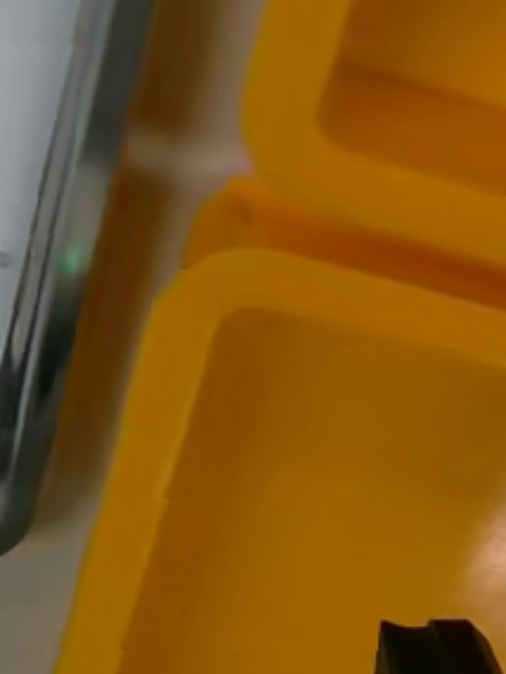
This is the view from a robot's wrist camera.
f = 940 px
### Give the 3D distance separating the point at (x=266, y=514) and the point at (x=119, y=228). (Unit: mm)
113 millimeters

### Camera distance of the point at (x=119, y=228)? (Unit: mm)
281 millimeters

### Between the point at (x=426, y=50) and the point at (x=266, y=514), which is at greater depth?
the point at (x=266, y=514)

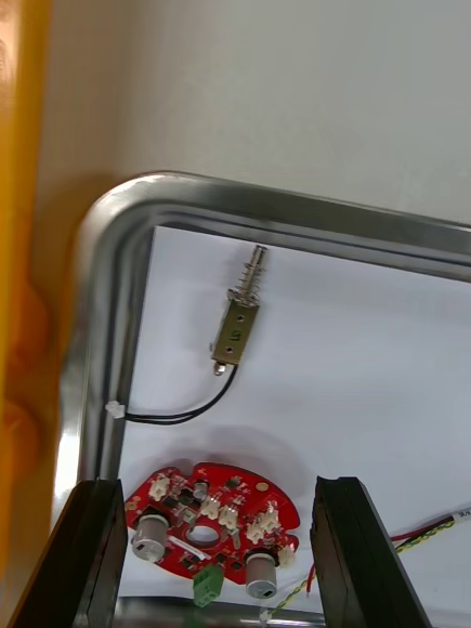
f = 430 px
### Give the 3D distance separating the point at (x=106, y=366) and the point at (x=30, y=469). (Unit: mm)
72 millimeters

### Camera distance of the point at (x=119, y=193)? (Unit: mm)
151 millimeters

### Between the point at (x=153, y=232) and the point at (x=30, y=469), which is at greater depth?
the point at (x=30, y=469)

